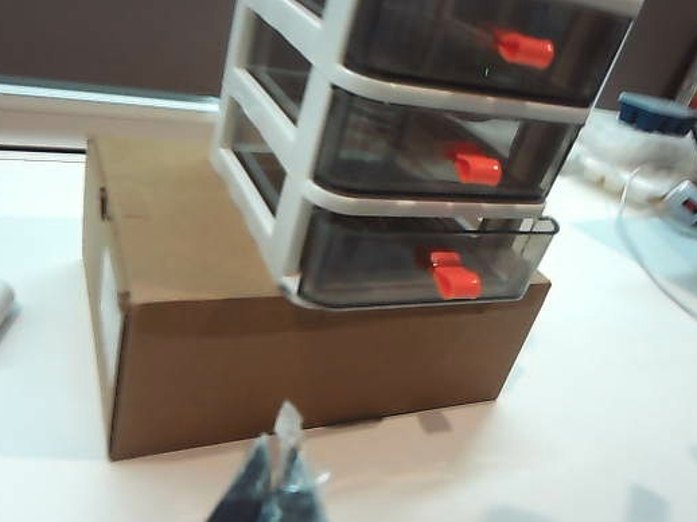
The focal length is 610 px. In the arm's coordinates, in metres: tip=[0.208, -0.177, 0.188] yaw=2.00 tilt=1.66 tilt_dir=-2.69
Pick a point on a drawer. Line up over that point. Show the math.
Drawer: at (359, 261)
Where the gripper would land: below the image
Error right in the image ~ 0.030 m
Error up in the image ~ 0.174 m
Image right, in the arm's axes = (cos(yaw), sin(yaw)) = (cos(2.00), sin(2.00)) = (-0.416, 0.909)
Image up, in the arm's axes = (-sin(yaw), cos(yaw)) = (-0.909, -0.416)
Move = error right * image right + error up * image up = 0.030 * (-0.416, 0.909) + 0.174 * (-0.909, -0.416) = (-0.171, -0.045) m
Target = tip + move = (0.208, -0.177) + (-0.171, -0.045) = (0.037, -0.222) m
Distance to move = sqrt((-0.171)**2 + (-0.045)**2) = 0.177 m
Lined up before moving (within 0.02 m)? 0.177 >= 0.02, so no
